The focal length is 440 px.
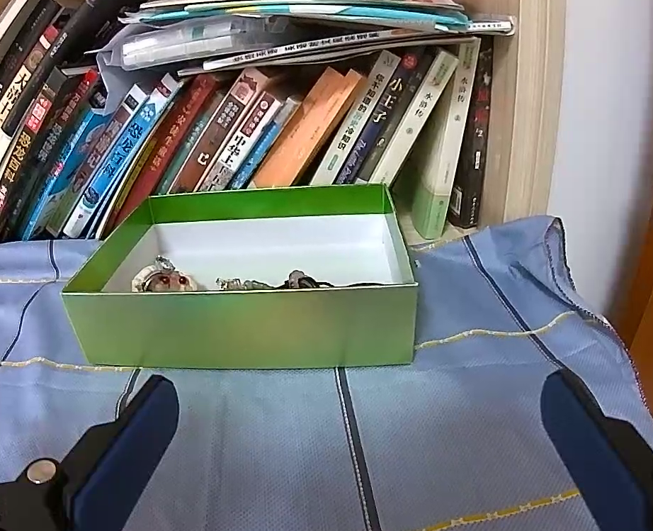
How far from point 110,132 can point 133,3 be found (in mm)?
156

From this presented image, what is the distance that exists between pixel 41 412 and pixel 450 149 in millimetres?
472

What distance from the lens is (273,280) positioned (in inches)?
17.48

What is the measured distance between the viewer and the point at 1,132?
0.412 metres

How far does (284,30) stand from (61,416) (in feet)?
1.257

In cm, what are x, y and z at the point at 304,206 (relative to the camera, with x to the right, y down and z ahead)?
(-2.4, -6.4, 47.4)

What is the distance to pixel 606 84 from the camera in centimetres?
39.9

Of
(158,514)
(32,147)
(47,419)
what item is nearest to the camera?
(158,514)

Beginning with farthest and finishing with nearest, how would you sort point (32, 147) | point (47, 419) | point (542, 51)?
1. point (32, 147)
2. point (542, 51)
3. point (47, 419)

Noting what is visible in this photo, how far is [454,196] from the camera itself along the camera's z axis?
1.659 feet

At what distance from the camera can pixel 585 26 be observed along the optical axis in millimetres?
368

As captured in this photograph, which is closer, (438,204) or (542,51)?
(542,51)

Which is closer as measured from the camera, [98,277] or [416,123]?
[98,277]

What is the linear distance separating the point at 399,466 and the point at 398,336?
97 mm

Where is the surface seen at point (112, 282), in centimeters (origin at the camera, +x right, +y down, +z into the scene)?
(-20.7, 1.7, 38.5)

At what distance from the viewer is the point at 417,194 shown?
0.514m

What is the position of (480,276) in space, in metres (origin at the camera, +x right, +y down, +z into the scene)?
(0.158, 0.011, 0.428)

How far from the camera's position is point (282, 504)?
0.747 feet

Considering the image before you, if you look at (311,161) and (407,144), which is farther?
(311,161)

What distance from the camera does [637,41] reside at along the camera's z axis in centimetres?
36.7

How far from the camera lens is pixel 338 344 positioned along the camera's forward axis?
314mm

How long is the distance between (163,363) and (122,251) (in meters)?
0.146

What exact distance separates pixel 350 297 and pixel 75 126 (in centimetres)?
36.6
